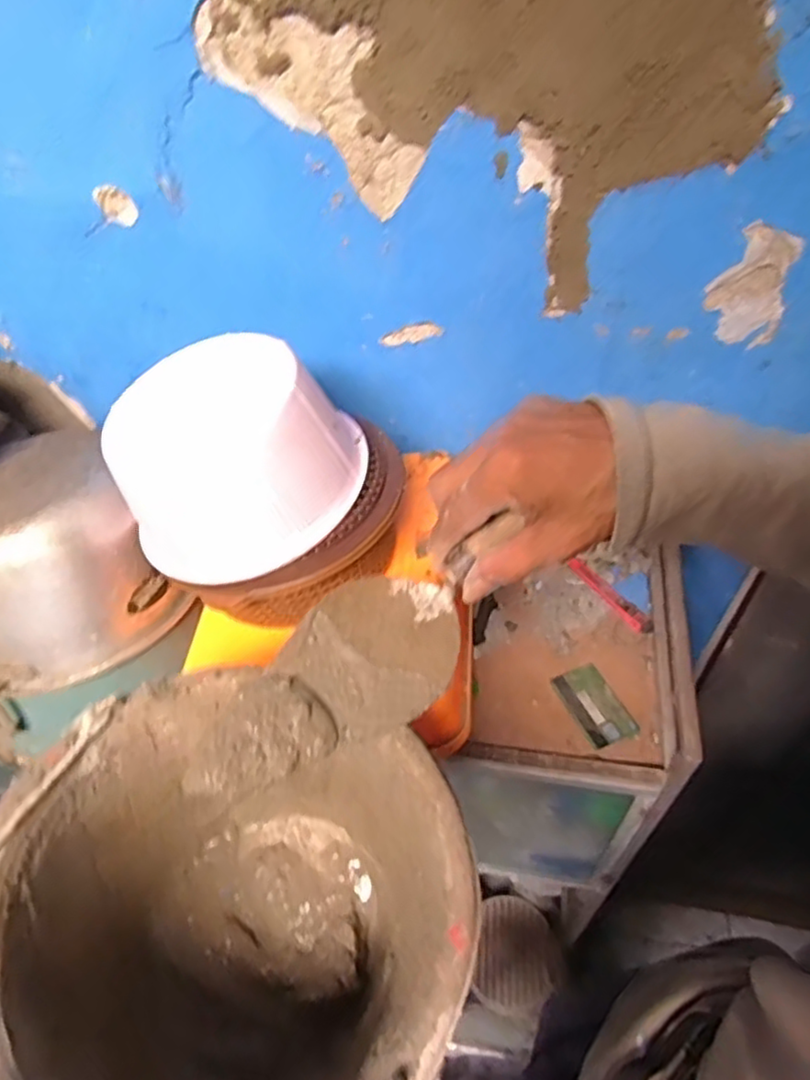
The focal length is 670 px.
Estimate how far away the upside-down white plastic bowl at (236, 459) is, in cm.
54.4
